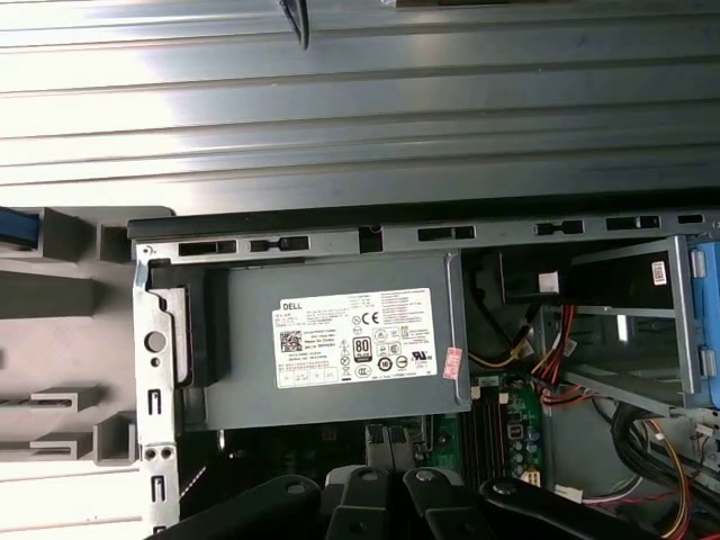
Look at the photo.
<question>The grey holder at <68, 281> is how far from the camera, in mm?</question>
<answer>about 328 millimeters</answer>
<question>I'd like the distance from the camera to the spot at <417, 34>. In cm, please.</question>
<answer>about 38.6 centimeters</answer>
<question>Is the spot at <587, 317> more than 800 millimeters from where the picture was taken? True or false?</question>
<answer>false</answer>
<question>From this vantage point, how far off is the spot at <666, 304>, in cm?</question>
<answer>about 23.2 centimeters</answer>
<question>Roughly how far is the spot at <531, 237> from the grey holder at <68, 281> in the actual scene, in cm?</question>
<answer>about 32.1 centimeters</answer>
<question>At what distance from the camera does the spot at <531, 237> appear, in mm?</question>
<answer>about 211 millimeters</answer>
